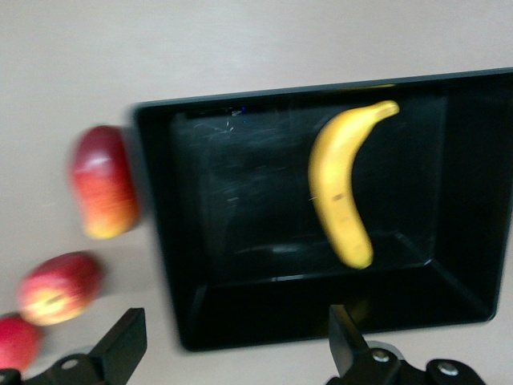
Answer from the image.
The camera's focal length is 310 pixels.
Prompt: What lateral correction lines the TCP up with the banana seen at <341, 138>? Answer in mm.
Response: right: 92 millimetres

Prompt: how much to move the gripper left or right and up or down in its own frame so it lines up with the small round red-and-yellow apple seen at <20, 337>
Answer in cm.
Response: left: 27.7 centimetres / down: 12.5 centimetres

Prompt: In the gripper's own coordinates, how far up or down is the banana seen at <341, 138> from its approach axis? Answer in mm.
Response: up: 107 millimetres

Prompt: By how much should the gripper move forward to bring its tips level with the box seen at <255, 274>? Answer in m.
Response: 0.229 metres

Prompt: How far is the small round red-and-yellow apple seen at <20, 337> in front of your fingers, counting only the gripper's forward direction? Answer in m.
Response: 0.196 metres

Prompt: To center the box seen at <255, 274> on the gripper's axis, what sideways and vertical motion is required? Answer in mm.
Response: right: 5 millimetres / down: 59 millimetres

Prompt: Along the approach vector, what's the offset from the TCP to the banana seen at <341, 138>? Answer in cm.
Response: 15.8 centimetres

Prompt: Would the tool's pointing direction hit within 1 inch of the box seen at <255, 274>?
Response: no

